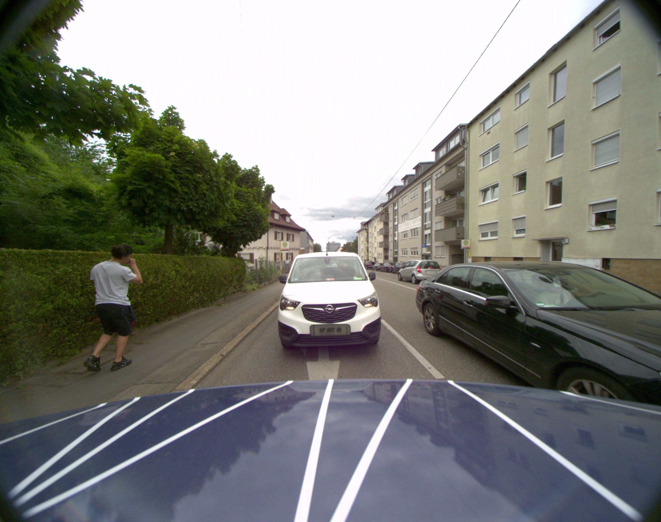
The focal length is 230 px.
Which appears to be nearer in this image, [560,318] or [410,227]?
[560,318]

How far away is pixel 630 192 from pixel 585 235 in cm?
233

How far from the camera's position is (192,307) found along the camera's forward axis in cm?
656

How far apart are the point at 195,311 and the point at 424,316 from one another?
6.29m

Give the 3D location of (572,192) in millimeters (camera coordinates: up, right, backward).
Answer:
(3713, 12538, -12083)

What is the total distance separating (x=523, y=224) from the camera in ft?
50.0

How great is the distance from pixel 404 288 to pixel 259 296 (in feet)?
25.3

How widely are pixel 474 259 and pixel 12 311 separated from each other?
936 inches

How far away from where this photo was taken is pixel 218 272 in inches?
311

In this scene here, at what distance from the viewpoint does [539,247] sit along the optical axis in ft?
45.8

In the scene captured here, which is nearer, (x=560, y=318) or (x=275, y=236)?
(x=560, y=318)

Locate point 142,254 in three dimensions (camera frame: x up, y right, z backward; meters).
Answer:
(0.35, -7.29, -8.93)

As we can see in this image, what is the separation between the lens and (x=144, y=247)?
10760 millimetres

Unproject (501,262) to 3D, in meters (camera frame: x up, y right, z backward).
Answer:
(0.04, 12.48, -17.03)

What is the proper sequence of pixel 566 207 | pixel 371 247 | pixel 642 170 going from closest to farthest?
pixel 642 170 < pixel 566 207 < pixel 371 247

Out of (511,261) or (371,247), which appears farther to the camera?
(371,247)

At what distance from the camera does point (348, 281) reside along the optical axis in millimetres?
5578

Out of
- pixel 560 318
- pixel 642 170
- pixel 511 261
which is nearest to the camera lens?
pixel 560 318

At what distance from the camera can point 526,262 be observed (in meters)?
14.9

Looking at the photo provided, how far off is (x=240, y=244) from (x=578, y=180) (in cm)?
1685

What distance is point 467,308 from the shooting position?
312 centimetres

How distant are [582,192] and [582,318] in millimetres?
13892

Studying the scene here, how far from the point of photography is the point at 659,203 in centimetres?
901
